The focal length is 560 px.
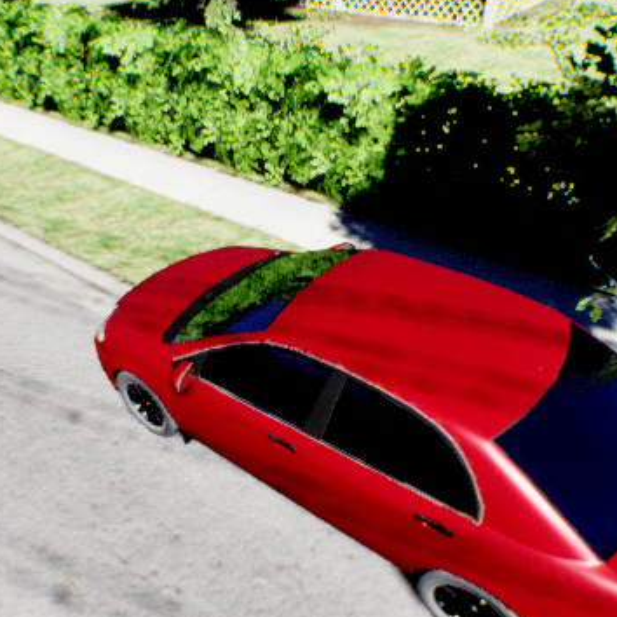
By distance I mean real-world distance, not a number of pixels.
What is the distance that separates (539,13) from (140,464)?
754 inches

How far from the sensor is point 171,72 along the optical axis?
9480 millimetres

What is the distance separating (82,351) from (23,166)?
17.2ft

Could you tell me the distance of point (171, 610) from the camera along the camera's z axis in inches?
142

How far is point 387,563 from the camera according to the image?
397 cm

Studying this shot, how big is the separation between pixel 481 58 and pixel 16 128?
10944 mm

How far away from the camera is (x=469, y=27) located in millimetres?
17531

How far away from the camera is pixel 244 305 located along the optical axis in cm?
423

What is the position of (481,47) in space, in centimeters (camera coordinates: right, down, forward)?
(438, -655, 1574)

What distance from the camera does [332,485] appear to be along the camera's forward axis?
11.6ft

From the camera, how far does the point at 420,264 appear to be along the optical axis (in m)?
4.24

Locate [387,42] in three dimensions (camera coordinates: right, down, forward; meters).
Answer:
(2.05, -7.02, 16.33)

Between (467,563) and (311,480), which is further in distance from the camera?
(311,480)

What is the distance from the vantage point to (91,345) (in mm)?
5923

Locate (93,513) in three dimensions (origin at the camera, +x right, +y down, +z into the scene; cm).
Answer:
(-175, 166, 422)

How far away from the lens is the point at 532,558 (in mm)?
2900

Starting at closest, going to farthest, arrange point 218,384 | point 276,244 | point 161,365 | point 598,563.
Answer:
point 598,563 < point 218,384 < point 161,365 < point 276,244

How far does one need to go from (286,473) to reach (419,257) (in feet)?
13.7

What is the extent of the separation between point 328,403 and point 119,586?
6.80ft

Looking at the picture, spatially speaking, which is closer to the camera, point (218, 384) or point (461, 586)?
point (461, 586)

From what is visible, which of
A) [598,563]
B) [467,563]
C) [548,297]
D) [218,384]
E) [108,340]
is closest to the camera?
[598,563]

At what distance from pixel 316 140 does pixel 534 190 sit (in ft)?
9.81

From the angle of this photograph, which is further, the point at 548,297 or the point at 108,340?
the point at 548,297
